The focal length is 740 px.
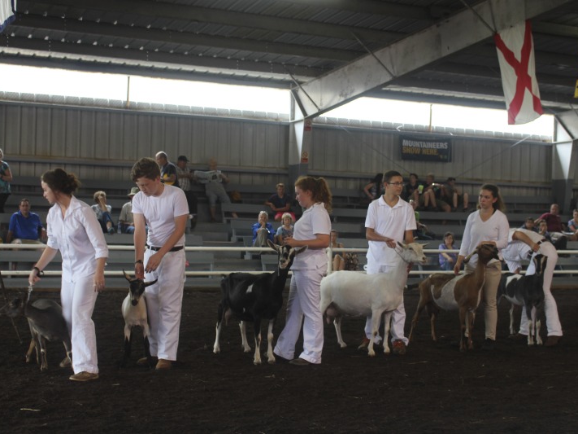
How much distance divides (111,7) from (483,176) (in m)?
15.0

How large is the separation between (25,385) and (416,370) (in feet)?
11.3

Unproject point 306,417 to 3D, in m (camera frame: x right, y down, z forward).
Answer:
(0.12, 1.38, 5.13)

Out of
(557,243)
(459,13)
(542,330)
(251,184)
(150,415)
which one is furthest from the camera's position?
(251,184)

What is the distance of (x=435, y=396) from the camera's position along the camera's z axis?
5.88 meters

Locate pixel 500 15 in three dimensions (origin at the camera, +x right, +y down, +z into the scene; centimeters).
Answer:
(397, -379, 1391)

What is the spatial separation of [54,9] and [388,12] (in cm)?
711

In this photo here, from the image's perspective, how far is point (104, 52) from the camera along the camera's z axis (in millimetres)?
18429

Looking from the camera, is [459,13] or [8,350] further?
[459,13]

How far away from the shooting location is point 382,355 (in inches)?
306

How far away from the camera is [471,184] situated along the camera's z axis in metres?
25.3

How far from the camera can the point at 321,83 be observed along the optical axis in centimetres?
2060

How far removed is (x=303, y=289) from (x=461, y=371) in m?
1.66

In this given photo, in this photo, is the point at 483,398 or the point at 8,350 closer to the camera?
the point at 483,398

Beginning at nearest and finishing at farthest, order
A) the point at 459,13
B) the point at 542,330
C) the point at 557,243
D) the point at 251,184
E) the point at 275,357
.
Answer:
the point at 275,357
the point at 542,330
the point at 459,13
the point at 557,243
the point at 251,184

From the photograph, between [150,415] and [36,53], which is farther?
[36,53]

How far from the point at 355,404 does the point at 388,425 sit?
24.7 inches

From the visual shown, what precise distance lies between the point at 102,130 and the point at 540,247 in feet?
47.1

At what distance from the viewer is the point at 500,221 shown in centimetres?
815

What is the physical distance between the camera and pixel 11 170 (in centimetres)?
1940

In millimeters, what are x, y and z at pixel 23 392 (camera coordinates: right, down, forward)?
(-2028, 1337, 5697)

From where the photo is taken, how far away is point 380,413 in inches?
208

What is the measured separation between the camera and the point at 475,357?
7816 millimetres
